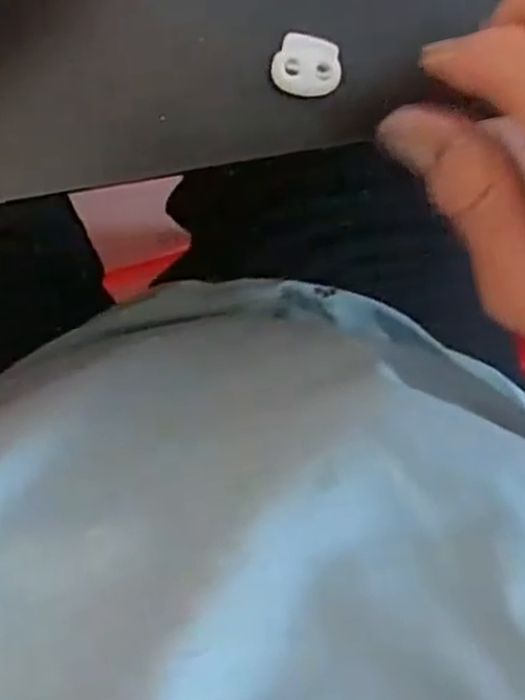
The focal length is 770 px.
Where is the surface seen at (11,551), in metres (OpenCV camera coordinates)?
(-0.068, 0.054, 0.207)

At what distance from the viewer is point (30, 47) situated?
0.264m

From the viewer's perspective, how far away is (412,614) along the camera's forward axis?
20.3 centimetres

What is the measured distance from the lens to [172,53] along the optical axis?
0.286m

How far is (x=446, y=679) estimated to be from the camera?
0.632 feet

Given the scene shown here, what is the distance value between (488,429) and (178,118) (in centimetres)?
15.9

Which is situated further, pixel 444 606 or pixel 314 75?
pixel 314 75

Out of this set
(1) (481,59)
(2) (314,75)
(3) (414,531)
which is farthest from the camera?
(2) (314,75)

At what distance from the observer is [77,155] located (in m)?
0.284

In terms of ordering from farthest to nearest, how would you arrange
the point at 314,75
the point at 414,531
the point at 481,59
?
the point at 314,75
the point at 414,531
the point at 481,59

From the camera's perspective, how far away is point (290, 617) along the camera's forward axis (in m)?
0.199

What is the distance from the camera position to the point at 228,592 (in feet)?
0.657

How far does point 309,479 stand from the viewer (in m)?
0.228

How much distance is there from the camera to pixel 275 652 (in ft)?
0.633

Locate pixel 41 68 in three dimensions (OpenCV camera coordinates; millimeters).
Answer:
(-81, -103, 269)

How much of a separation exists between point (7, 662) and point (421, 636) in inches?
3.92

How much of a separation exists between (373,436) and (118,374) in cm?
10.3

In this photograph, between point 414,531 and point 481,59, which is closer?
point 481,59

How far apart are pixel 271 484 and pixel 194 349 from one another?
11.1 cm

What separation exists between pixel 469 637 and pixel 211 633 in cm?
6.2

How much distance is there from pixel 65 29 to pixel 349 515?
192mm

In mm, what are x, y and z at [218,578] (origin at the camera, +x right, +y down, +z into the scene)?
(-12, 57, 202)
